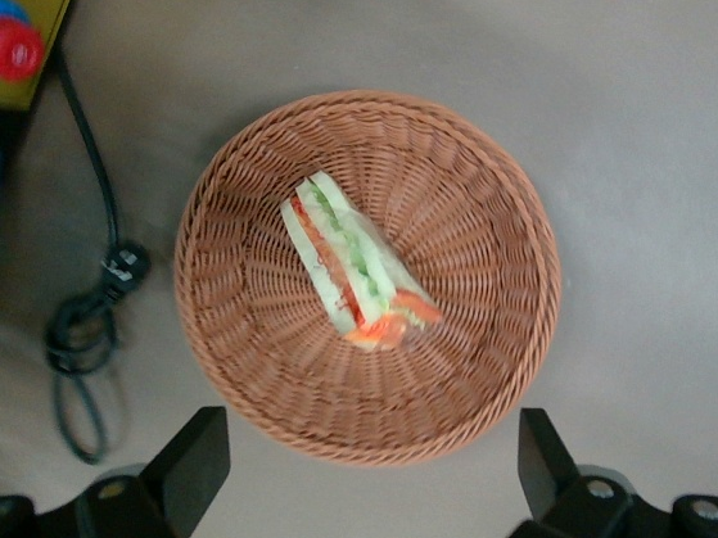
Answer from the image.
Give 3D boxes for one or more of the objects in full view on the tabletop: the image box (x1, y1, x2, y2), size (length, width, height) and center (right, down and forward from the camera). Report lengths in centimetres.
black power cable: [45, 49, 150, 464]; [34.8, 9.6, 3.1]; [-22.6, -0.1, 45.6] cm

